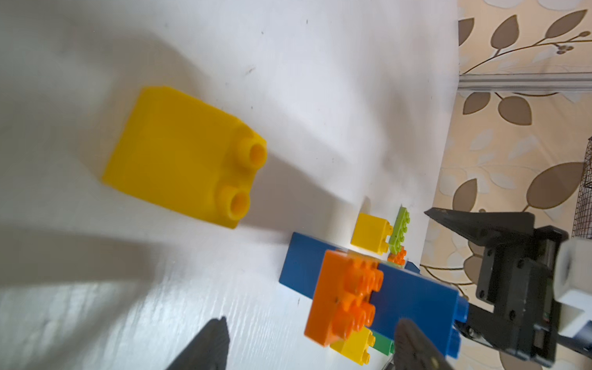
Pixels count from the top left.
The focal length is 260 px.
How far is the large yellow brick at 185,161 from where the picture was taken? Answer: ~0.079m
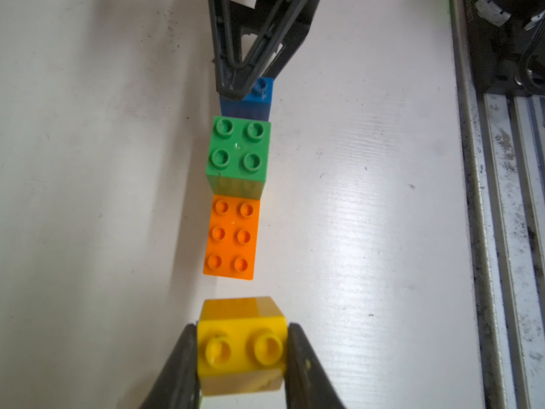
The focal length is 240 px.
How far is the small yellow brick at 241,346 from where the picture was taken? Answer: ~0.085m
